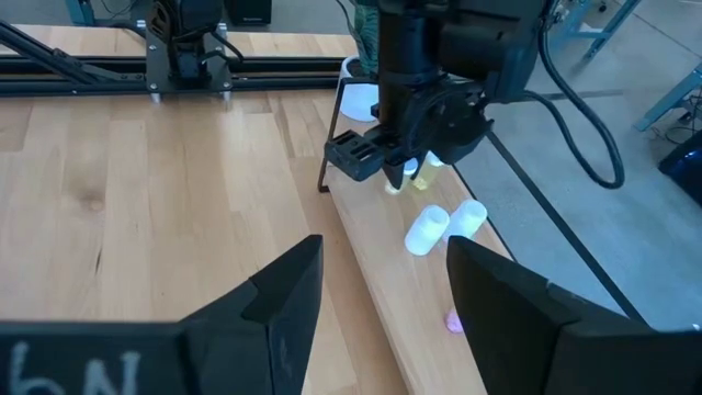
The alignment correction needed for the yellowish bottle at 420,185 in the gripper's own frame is 85 millimeters right and 105 millimeters down.
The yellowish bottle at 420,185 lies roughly 388 millimeters from the fingertips.
